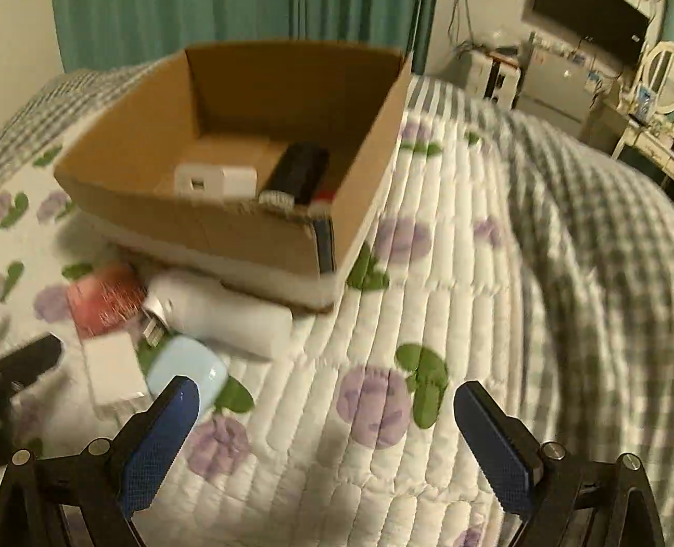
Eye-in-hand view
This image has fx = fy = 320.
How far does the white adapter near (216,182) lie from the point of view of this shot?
around 217 millimetres

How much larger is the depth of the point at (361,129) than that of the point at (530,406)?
around 135 millimetres

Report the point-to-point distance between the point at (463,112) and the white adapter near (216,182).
around 326 millimetres

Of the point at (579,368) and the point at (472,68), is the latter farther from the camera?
yes

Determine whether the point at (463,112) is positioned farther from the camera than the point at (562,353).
yes

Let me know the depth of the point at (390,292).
around 212 millimetres

